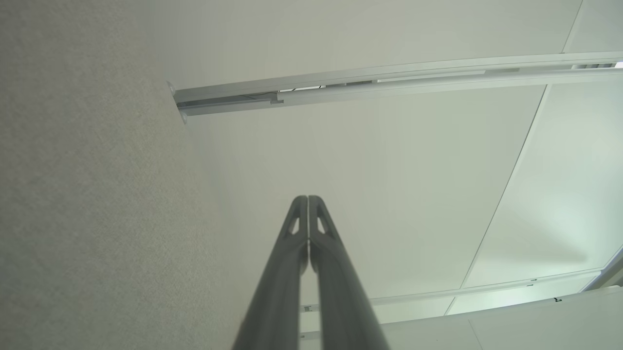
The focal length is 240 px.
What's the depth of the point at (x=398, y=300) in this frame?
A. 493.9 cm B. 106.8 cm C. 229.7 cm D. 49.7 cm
B
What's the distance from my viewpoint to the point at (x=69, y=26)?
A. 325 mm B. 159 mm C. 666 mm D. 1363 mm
B
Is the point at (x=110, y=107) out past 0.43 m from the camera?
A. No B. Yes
A
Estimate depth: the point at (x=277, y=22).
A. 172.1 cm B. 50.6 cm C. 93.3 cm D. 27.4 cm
B
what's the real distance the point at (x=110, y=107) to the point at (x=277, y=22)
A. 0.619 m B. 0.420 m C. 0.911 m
B
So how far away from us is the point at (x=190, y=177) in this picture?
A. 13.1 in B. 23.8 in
A
